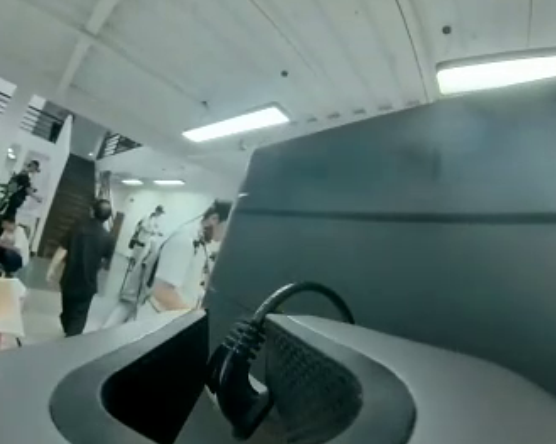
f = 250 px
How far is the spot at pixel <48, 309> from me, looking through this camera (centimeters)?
Maybe 244.6 centimeters.
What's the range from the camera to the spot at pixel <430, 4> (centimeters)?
About 103.1 centimeters.
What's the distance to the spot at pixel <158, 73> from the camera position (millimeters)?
It's roughly 2006 millimeters from the lens.
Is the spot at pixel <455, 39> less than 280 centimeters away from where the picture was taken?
yes
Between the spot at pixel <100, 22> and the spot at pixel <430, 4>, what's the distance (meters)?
My estimate is 2.173 meters.
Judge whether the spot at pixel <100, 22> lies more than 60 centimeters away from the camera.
yes
